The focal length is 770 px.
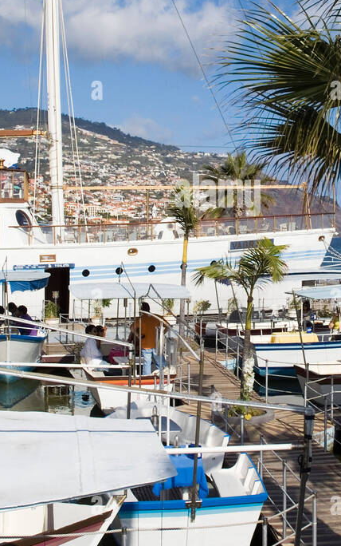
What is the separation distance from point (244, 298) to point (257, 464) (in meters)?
22.6

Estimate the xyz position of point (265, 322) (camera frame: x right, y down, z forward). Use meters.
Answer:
(3.70, 1.93, 29.96)

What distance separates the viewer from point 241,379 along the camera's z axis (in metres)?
20.3

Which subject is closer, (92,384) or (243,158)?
(92,384)

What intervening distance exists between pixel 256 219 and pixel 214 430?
2342 cm

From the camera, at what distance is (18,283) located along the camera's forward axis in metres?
26.6

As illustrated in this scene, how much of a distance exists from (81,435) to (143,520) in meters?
4.25

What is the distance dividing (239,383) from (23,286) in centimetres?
920

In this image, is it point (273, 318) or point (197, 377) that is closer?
point (197, 377)

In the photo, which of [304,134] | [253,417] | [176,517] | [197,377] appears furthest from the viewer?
[197,377]

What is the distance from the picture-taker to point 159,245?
3342 centimetres

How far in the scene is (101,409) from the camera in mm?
19452

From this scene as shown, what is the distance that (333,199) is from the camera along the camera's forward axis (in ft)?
23.9

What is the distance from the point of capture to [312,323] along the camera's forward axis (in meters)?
29.0

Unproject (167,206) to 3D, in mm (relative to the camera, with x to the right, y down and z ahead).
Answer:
(-96, -2393, 27687)

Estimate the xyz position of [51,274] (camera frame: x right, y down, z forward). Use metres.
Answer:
(-5.23, 0.03, 34.49)

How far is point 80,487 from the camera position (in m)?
5.47

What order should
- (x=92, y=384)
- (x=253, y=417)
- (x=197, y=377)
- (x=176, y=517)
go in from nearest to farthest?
(x=92, y=384) < (x=176, y=517) < (x=253, y=417) < (x=197, y=377)

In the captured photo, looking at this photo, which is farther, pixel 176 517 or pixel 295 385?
pixel 295 385

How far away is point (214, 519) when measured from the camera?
10356 mm

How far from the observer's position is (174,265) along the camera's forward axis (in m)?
33.7

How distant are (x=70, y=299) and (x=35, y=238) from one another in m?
3.12

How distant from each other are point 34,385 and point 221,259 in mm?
11442
